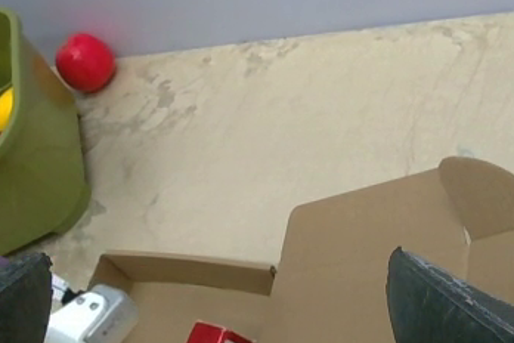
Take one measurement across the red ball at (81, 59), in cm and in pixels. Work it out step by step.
Actual size ≈ 7.5 cm
Edges: (64, 42), (105, 83)
Apparent size = √((105 − 64)² + (83 − 42)²) = 58 px
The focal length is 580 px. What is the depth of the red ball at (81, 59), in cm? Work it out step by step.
Distance from the camera = focal length × actual size / apparent size = 580 × 7.5 / 58 = 75.0 cm
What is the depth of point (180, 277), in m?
0.583
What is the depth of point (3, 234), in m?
0.658
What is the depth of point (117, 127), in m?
0.761
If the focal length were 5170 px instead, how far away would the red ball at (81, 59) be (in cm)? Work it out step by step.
Distance from the camera = focal length × actual size / apparent size = 5170 × 7.5 / 58 = 668.5 cm
